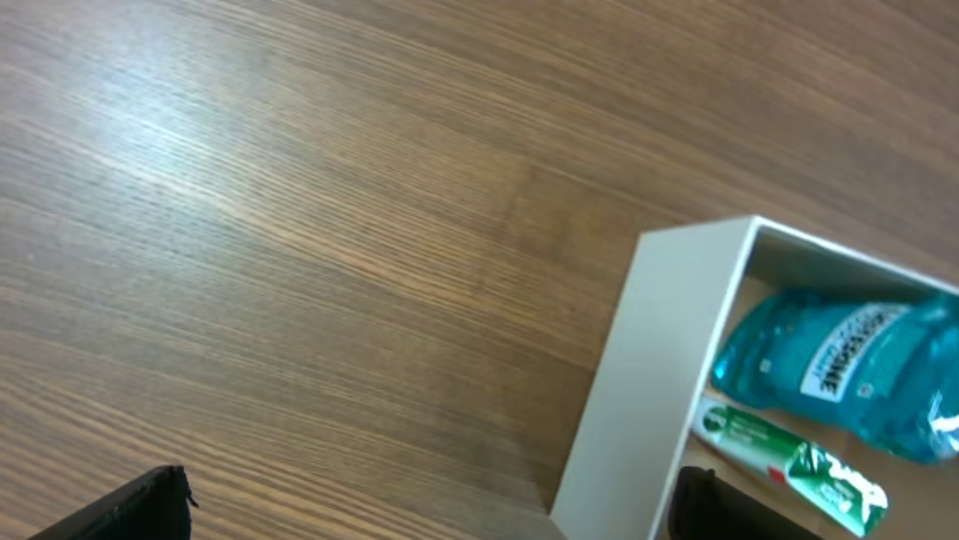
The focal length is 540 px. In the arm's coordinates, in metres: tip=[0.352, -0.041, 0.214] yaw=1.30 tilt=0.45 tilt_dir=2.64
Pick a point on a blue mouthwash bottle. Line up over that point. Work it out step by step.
Blue mouthwash bottle: at (851, 361)
Spot straight below the gripper: (387, 353)
Gap right in the picture ≈ 0.211 m
Gap up in the picture ≈ 0.006 m
Picture right, in the arm's axes = (cos(yaw), sin(yaw)) = (cos(1.30), sin(1.30)) = (0.267, 0.964)
Picture up, in the arm's axes = (-sin(yaw), cos(yaw)) = (-0.964, 0.267)
Move = gap right * picture right + gap up * picture up = 0.211 * (0.267, 0.964) + 0.006 * (-0.964, 0.267) = (0.051, 0.205) m
Goal = tip + move = (0.352, -0.041) + (0.051, 0.205) = (0.403, 0.164) m
Length of the move = sqrt(0.051^2 + 0.205^2) = 0.211 m
Already lined up (within 0.02 m)? 0.211 >= 0.02, so no
